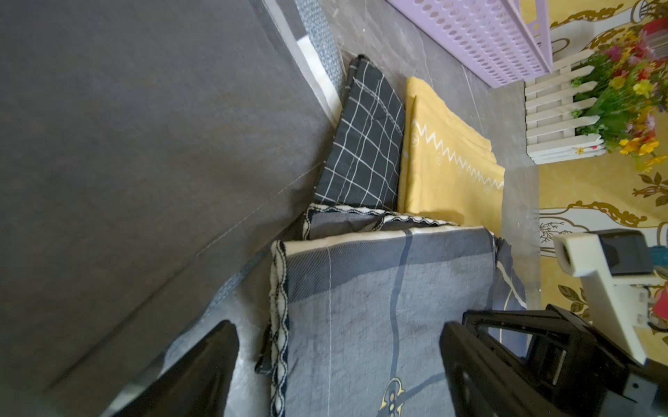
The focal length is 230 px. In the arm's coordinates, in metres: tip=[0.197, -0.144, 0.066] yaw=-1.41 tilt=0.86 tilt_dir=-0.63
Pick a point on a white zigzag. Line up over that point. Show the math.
White zigzag: at (462, 162)
Where the gripper would land: (297, 312)
Gap right in the picture ≈ 0.223 m
Gap up in the picture ≈ 0.108 m
Picture right, in the arm's axes = (cos(yaw), sin(yaw)) = (cos(-1.41), sin(-1.41)) = (0.160, -0.987)
Picture up, in the arm's axes = (-sin(yaw), cos(yaw)) = (0.987, 0.160)
Move = gap right × picture right + gap up × picture up = 0.223 × (0.160, -0.987) + 0.108 × (0.987, 0.160) = (0.142, -0.203) m
New position = tip + move = (0.197, -0.144) + (0.142, -0.203) = (0.339, -0.347) m
Length of the move = √(0.142² + (-0.203)²) = 0.248 m
Already lined up (within 0.02 m)? 0.248 ≥ 0.02, so no
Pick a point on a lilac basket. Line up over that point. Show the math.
Lilac basket: at (481, 31)
Where the gripper would land: (297, 312)
Gap right in the picture ≈ 0.238 m
Gap up in the picture ≈ 0.256 m
Picture right, in the arm's axes = (cos(yaw), sin(yaw)) = (cos(-1.41), sin(-1.41)) = (0.160, -0.987)
Picture up, in the arm's axes = (-sin(yaw), cos(yaw)) = (0.987, 0.160)
Move = gap right × picture right + gap up × picture up = 0.238 × (0.160, -0.987) + 0.256 × (0.987, 0.160) = (0.291, -0.194) m
New position = tip + move = (0.197, -0.144) + (0.291, -0.194) = (0.488, -0.338) m
Length of the move = √(0.291² + (-0.194)²) = 0.350 m
Already lined up (within 0.02 m)? 0.350 ≥ 0.02, so no
